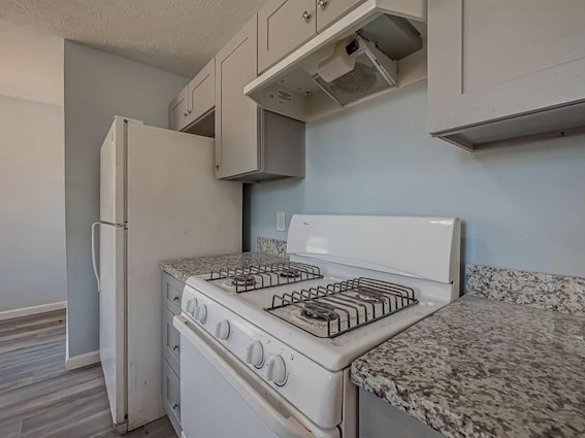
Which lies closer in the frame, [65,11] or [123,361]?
[123,361]

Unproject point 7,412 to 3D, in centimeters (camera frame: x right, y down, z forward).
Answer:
(-171, 116, 161)

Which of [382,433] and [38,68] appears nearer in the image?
[382,433]

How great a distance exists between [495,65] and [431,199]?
0.52 meters

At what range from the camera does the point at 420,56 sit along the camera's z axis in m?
1.11

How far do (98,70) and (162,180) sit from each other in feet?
4.60

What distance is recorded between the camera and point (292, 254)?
153 centimetres

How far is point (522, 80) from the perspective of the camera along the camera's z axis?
0.65 meters

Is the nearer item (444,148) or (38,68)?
(444,148)

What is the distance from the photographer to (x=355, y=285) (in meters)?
1.07

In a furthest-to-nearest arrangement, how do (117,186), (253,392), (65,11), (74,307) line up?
(74,307) → (65,11) → (117,186) → (253,392)

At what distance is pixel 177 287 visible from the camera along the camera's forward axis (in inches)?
55.4

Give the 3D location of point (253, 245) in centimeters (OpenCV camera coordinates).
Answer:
(-29, 20, 207)

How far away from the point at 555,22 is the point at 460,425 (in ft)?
2.65

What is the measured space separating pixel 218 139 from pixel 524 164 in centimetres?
152

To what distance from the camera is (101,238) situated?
198 cm

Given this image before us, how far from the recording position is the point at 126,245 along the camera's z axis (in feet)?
4.90

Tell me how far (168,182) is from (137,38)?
4.18 feet

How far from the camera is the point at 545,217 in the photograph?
0.87 meters

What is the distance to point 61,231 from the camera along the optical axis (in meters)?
3.38

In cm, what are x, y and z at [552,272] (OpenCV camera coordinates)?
(76, 16, 86)

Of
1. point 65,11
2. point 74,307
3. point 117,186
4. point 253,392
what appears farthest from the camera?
point 74,307

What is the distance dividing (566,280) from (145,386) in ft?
6.29
